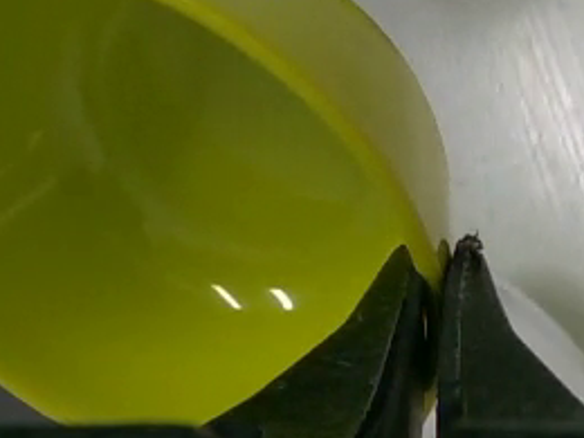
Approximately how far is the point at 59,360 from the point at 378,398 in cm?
12.2

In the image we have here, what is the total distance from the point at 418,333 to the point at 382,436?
1.21 inches

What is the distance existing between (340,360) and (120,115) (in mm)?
113

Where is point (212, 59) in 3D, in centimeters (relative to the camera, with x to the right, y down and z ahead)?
(-1.6, -3.2, 18.4)

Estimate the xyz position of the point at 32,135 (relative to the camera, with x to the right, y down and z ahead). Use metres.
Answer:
(-0.052, -0.017, 0.193)

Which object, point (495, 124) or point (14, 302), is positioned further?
point (495, 124)

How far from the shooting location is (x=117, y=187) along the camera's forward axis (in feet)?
0.667

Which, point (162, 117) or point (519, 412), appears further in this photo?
point (162, 117)

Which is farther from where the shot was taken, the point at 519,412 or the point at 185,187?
the point at 185,187

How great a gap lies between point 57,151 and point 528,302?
22.6 centimetres

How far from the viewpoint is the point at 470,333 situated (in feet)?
0.338

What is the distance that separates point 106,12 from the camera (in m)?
0.177

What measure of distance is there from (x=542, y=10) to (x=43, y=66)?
0.787ft

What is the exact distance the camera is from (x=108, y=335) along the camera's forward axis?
0.660ft

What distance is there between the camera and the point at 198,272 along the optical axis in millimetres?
209

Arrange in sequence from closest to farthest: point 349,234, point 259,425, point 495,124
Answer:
point 259,425 → point 349,234 → point 495,124

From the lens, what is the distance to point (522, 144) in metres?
0.365

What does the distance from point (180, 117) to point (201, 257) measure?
0.033 metres

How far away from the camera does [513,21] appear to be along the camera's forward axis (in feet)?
1.205

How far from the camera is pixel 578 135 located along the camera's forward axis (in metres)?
0.350

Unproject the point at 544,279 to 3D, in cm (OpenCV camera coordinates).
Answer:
(10.5, 2.6, 35.9)

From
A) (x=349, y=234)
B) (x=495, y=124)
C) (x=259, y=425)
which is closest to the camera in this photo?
(x=259, y=425)

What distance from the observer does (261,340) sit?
0.204m
